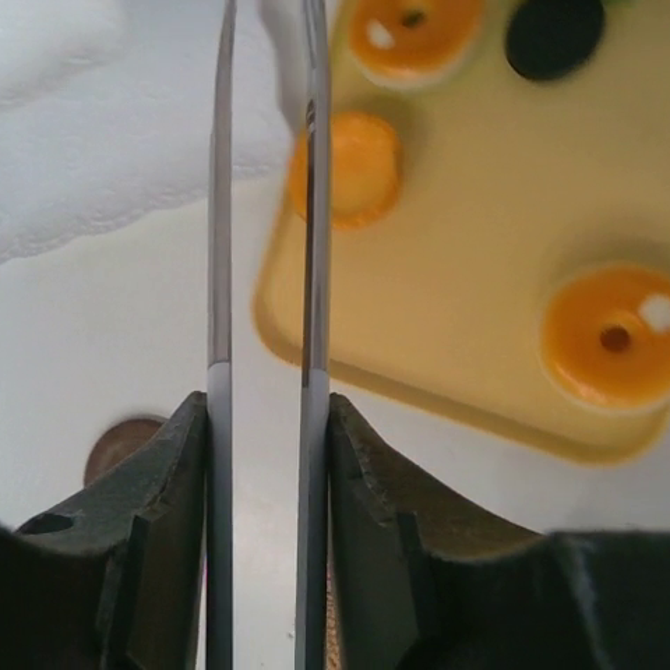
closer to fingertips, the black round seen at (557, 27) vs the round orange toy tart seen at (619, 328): the round orange toy tart
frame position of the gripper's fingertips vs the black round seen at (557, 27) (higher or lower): lower
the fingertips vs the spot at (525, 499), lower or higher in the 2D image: higher
